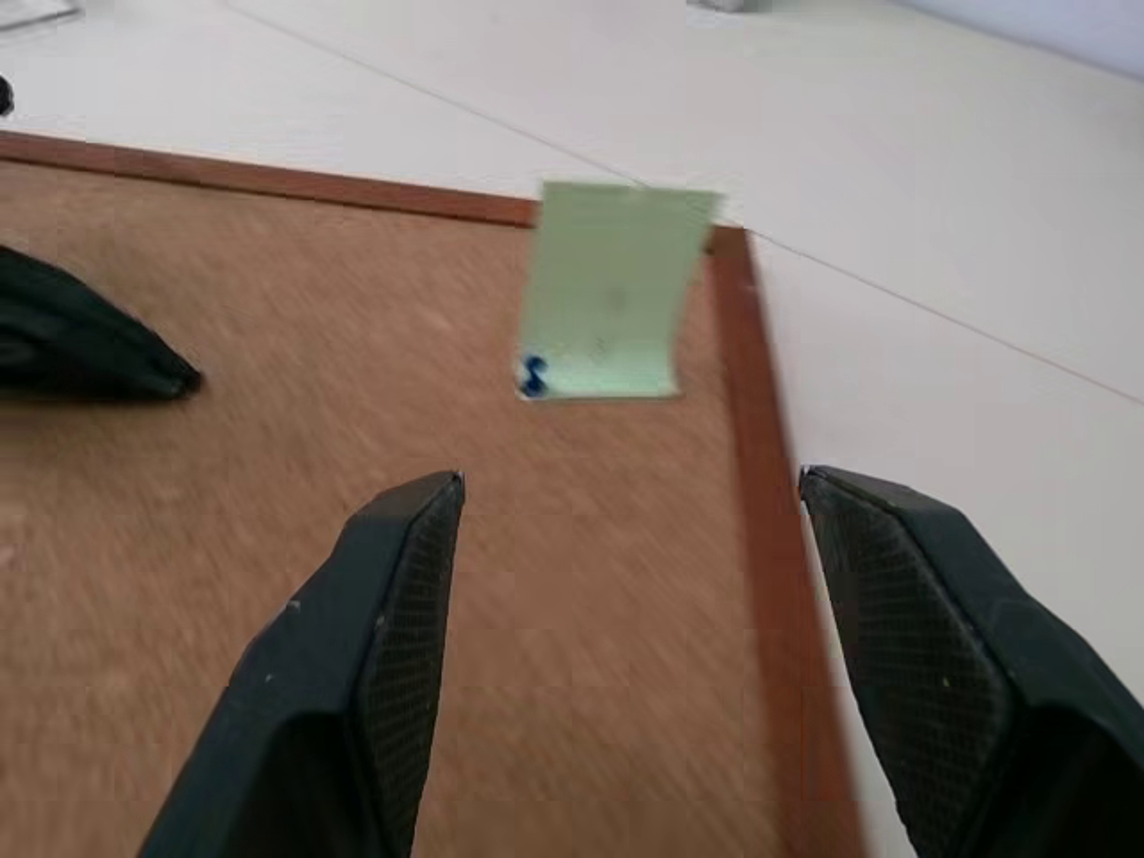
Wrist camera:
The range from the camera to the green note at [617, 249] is 7.9 inches.
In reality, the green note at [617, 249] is 1.9 inches wide.
